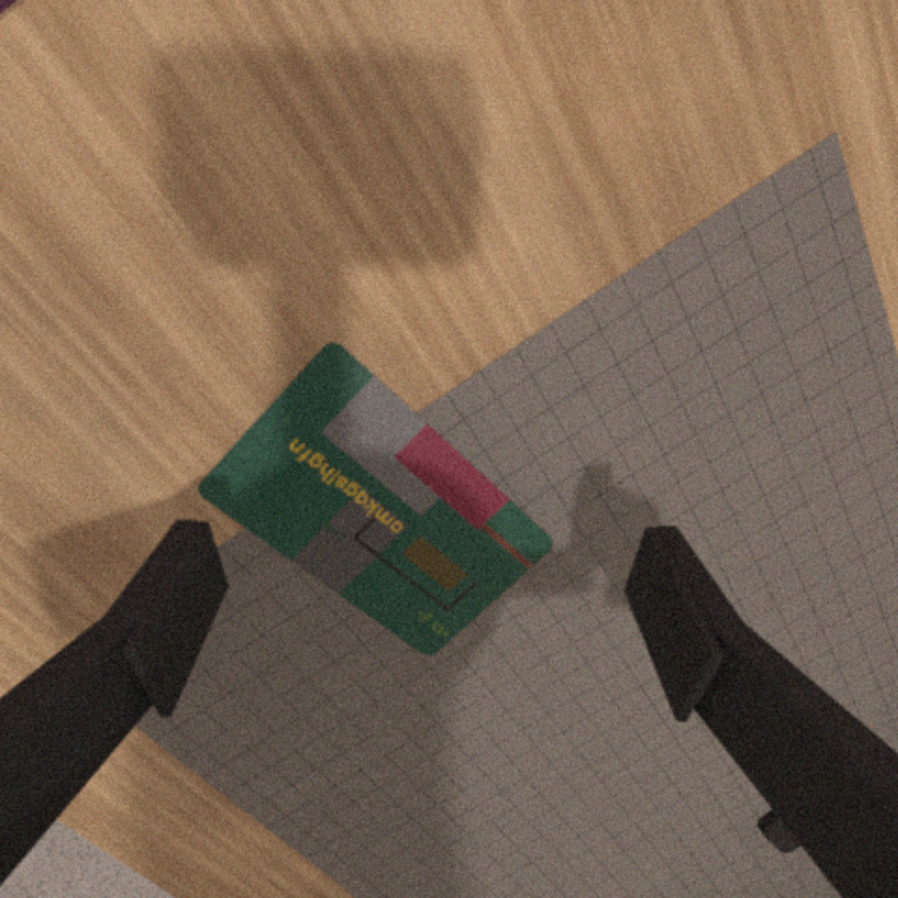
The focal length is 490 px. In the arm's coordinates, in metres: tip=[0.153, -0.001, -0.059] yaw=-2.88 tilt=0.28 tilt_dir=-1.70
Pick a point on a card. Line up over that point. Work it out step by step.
Card: at (375, 504)
Spot straight below the gripper: (418, 508)
Offset right in the image ≈ -0.012 m
Offset up in the image ≈ 0.001 m
Image right, in the arm's axes = (cos(yaw), sin(yaw)) = (cos(-2.88), sin(-2.88)) = (-0.966, -0.259)
Image up, in the arm's axes = (-sin(yaw), cos(yaw)) = (0.259, -0.966)
Move = offset right * image right + offset up * image up = -0.012 * (-0.966, -0.259) + 0.001 * (0.259, -0.966) = (0.012, 0.002) m
New position = tip + move = (0.153, -0.001) + (0.012, 0.002) = (0.165, 0.001) m
Length of the move = sqrt(0.012^2 + 0.002^2) = 0.012 m
Already lined up (within 0.02 m)? 0.012 < 0.02, so yes
